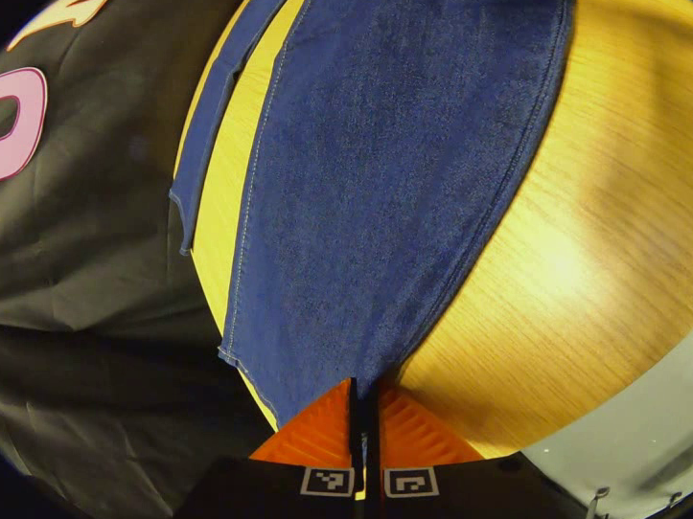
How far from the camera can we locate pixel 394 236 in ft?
0.420

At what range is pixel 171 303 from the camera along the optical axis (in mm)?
865

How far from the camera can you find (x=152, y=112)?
0.572 metres

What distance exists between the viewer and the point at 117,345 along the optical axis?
65.8 centimetres

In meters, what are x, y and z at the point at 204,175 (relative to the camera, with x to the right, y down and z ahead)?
(-0.221, -0.146, 0.422)

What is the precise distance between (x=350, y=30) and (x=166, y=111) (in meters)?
0.704

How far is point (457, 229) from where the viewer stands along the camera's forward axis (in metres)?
0.104

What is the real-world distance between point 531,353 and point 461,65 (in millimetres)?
125

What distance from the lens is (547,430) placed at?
0.075m

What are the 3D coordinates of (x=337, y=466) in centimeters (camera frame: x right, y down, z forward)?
(-0.4, 7.0, 7.2)

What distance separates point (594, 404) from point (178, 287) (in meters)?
1.010

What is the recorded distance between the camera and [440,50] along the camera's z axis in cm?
9.7

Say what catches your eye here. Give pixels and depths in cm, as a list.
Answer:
- yellow wood-grain tabletop (621, 198): 5.9 cm
- flat blue denim jeans (382, 150): 12.9 cm

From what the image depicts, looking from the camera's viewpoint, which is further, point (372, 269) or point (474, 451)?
point (372, 269)

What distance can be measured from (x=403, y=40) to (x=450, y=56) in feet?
0.109

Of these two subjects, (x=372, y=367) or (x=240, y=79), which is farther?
(x=240, y=79)

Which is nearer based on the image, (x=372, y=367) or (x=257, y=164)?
(x=372, y=367)

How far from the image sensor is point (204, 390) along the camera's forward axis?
0.660 metres
